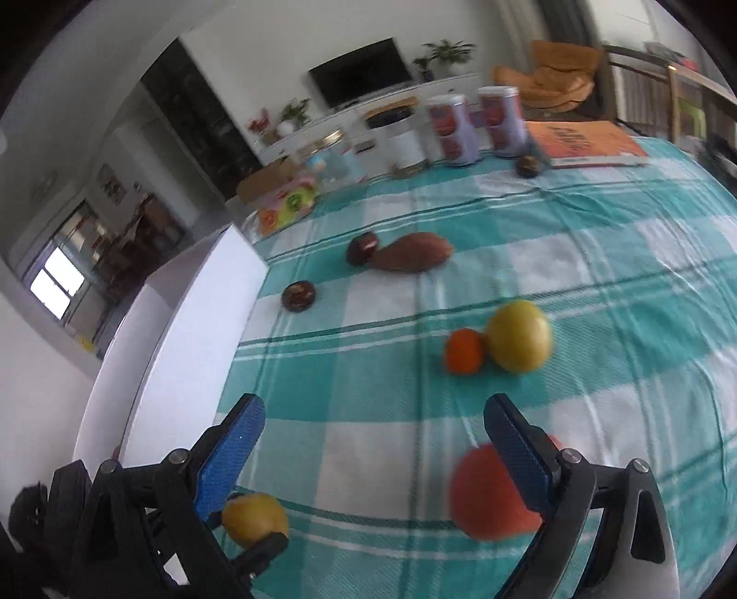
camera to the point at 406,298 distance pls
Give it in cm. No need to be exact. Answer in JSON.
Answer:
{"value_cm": 28}
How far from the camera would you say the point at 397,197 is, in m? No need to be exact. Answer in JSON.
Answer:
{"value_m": 0.41}
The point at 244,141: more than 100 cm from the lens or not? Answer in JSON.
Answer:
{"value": true}
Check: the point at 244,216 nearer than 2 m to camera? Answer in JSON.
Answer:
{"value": false}
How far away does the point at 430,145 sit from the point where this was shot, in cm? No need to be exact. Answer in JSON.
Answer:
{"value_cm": 42}
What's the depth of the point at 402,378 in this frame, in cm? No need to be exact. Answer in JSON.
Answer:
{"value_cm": 23}
